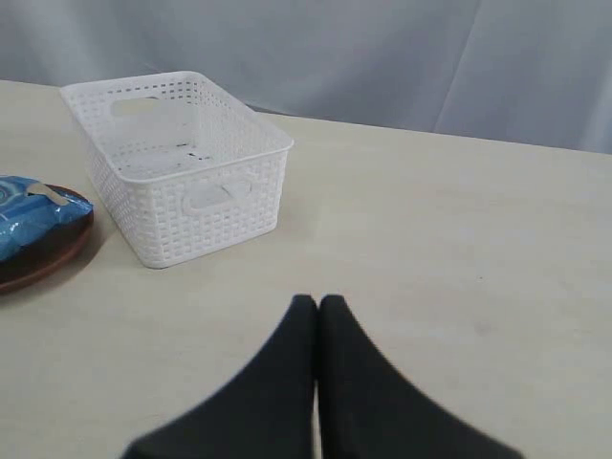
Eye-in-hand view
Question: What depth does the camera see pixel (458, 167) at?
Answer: 58.6 centimeters.

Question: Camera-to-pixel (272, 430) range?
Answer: 6.2 centimeters.

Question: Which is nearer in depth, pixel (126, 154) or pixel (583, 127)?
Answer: Pixel (126, 154).

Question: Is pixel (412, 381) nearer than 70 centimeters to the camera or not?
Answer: Yes.

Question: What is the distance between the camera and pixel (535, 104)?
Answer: 77.2 centimeters.

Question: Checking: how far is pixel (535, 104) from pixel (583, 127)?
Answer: 8.7 centimeters.

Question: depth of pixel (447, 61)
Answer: 75.5 centimeters.

